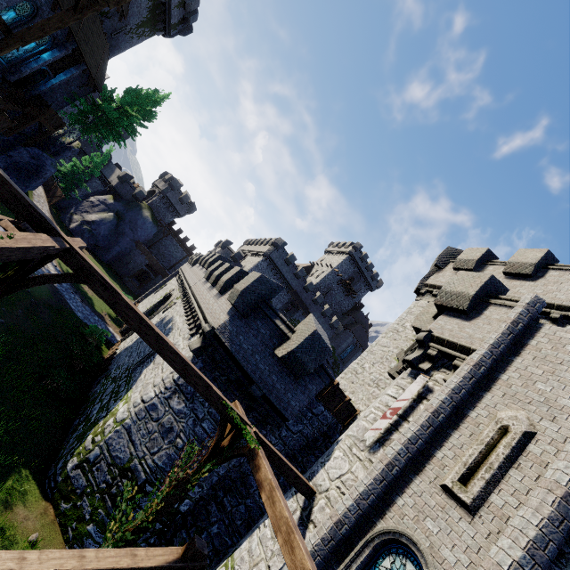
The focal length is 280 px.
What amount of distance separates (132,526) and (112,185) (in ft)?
168

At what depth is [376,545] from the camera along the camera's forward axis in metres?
6.94

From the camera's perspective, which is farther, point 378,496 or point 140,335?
point 378,496

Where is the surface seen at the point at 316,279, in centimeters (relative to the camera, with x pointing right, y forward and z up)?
(651, 5869, 119)

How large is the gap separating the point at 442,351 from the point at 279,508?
293 inches

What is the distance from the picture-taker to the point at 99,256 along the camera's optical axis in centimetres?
4247

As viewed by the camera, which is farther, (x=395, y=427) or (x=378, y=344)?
(x=378, y=344)

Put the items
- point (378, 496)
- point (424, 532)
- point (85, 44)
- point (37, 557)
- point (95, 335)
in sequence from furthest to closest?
point (85, 44), point (95, 335), point (378, 496), point (424, 532), point (37, 557)

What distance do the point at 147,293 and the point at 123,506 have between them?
122 feet

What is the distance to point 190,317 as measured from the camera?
17.5 m

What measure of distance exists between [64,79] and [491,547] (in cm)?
3864

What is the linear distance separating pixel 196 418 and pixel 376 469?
274 inches

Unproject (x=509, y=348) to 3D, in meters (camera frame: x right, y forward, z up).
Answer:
(7.03, 8.91, -1.99)

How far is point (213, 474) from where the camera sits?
11383mm

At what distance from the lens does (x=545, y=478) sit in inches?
232

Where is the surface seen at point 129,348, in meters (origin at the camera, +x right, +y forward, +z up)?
(-11.32, 20.77, -4.64)

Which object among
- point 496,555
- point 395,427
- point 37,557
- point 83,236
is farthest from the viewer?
point 83,236

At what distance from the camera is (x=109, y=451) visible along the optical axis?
36.5 ft

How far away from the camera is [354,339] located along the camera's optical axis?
5566cm

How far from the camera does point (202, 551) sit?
596 cm

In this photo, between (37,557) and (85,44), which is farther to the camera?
(85,44)

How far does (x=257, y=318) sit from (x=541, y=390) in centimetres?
939

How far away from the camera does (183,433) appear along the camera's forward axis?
11.1m
